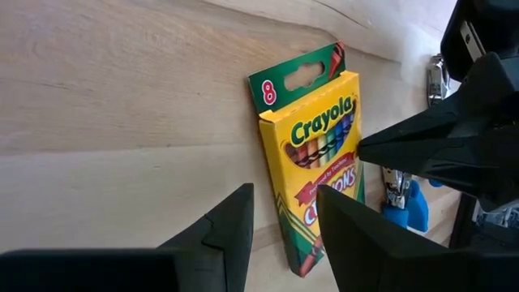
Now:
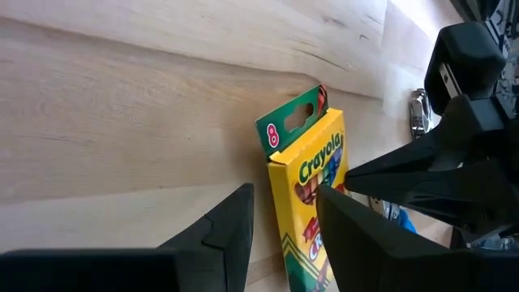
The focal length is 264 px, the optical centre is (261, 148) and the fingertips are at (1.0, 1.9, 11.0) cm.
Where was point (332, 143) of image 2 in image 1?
[339, 108]
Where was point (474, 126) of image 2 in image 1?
[504, 86]
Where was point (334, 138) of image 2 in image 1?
[343, 102]
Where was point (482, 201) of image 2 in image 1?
[507, 168]
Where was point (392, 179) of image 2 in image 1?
[408, 147]
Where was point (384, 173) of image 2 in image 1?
[400, 142]
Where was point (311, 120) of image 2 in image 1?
[320, 80]
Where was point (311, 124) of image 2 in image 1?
[320, 85]
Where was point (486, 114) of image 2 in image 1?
[516, 74]
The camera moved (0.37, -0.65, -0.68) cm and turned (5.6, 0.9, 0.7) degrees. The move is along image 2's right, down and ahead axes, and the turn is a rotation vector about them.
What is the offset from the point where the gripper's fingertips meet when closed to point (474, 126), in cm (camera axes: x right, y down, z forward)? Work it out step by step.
In image 1: (504, 86)
Lens distortion: small
Corrected for the turn = (504, 86) rotated by (-5.6, -0.9, -0.7) degrees = (492, 111)
Shift in x = 492 − 474 = 18 px
Pixels from centre = 492 − 261 = 231 px
Depth = (focal length × move right − pixels from centre × move ahead) / shift = (264 × 0.37 − 231 × (-0.68)) / 18 = (97.68 − (-157.08)) / 18 = 254.76 / 18 = 14.2 cm
Right of the camera = (x − centre x) × depth / focal length = (474 − 261) × 14.2 / 264 = 11.5 cm
Down from the camera = (y − centre y) × depth / focal length = (126 − 148) × 14.2 / 264 = -1.2 cm
From the fingertips = (right, down, depth) − fingertips = (11.5, -1.2, 14.2) − (1.0, 1.9, 11.0) = (10.5, -3.1, 3.2) cm
Would closing now pinch that exact spot? no
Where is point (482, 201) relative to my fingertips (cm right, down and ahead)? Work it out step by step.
In image 1: (507, 168)
Lens distortion: small
Corrected for the turn = (507, 168) rotated by (-5.6, -0.9, -0.7) degrees = (503, 191)
Shift in x = 503 − 482 = 21 px
Pixels from centre = 503 − 261 = 242 px
Depth = (focal length × move right − pixels from centre × move ahead) / shift = (264 × 0.37 − 242 × (-0.68)) / 21 = (97.68 − (-164.56)) / 21 = 262.24 / 21 = 12.5 cm
Right of the camera ≈ 10.6 cm
Down from the camera ≈ 2.6 cm
From the fingertips = (right, down, depth) − fingertips = (10.6, 2.6, 12.5) − (1.0, 1.9, 11.0) = (9.6, 0.7, 1.5) cm
Would closing now pinch that exact spot? no
